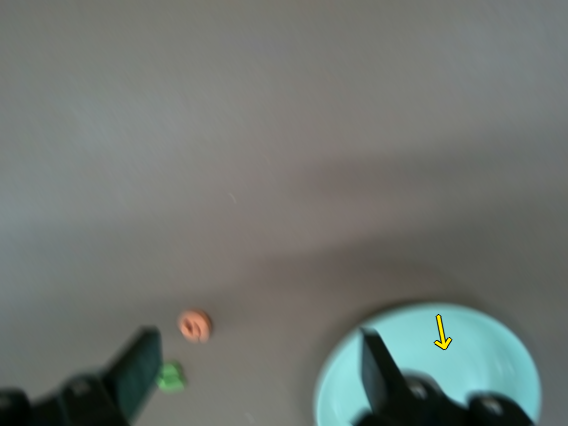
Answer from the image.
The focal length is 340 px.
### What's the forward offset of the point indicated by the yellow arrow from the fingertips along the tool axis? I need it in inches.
5.3 inches

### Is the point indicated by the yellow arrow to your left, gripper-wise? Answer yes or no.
no

